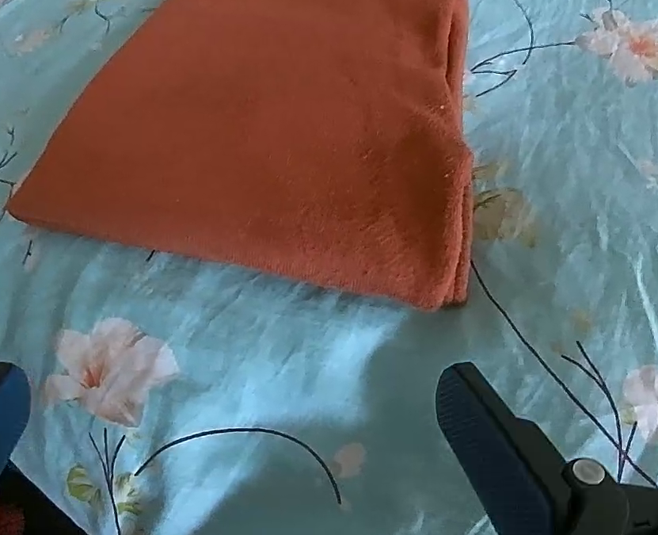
### Who is nearer to the camera, the spot at (159,30) or the spot at (527,201)?
the spot at (527,201)

### Who is nearer to the camera, the spot at (606,330) or the spot at (311,13)?
the spot at (606,330)

### Who is nearer to the camera, the spot at (161,85) or the spot at (203,394)?
the spot at (203,394)

